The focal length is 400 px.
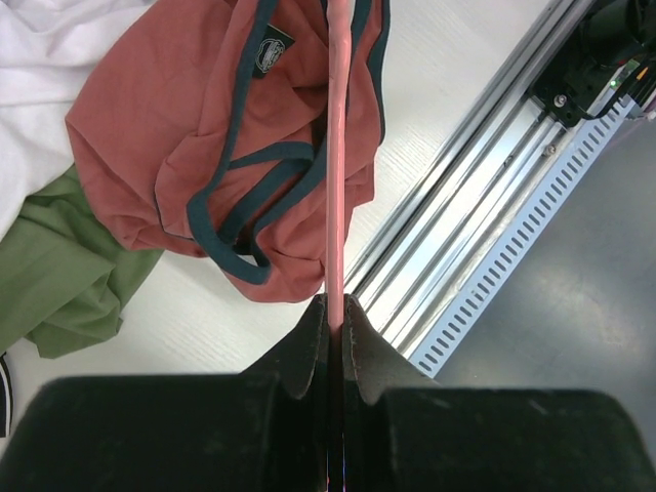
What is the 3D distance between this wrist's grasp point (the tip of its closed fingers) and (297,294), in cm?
24.0

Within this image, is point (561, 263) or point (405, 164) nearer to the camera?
point (405, 164)

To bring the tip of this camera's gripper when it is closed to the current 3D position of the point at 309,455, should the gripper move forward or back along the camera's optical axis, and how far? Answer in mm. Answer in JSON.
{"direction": "back", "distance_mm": 89}

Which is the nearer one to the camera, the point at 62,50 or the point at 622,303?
the point at 62,50

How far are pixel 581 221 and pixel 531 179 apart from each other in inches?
3.31

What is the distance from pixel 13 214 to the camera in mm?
309

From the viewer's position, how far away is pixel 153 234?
0.366m

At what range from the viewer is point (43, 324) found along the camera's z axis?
0.360 m

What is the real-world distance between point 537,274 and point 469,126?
190 millimetres

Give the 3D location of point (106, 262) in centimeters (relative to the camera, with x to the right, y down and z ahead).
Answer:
(-19.7, 1.4, 34.5)

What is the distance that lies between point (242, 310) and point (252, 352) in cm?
4.7

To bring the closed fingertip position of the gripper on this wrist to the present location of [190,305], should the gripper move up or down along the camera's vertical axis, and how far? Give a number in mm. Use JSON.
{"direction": "down", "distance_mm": 41}

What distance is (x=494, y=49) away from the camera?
437 mm

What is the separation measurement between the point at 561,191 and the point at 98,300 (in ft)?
1.634

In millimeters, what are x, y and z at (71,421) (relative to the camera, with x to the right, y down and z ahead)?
(-21, 14, 32)

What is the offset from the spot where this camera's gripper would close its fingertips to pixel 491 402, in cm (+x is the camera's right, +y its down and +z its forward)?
(1.2, -0.7, -11.7)

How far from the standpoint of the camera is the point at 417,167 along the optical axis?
435 millimetres

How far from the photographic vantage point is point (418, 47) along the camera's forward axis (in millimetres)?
421

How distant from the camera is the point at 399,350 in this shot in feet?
1.477

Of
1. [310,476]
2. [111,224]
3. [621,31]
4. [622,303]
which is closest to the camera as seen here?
[310,476]

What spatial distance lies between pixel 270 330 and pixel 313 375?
362 mm

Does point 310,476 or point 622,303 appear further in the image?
point 622,303

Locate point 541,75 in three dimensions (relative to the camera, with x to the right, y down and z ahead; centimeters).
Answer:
(23.0, -18.9, 43.8)

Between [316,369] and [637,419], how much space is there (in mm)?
617

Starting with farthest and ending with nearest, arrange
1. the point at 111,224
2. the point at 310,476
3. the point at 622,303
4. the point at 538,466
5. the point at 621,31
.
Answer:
the point at 622,303, the point at 621,31, the point at 111,224, the point at 310,476, the point at 538,466

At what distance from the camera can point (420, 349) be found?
0.454m

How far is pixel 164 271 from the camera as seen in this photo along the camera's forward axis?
1.305 ft
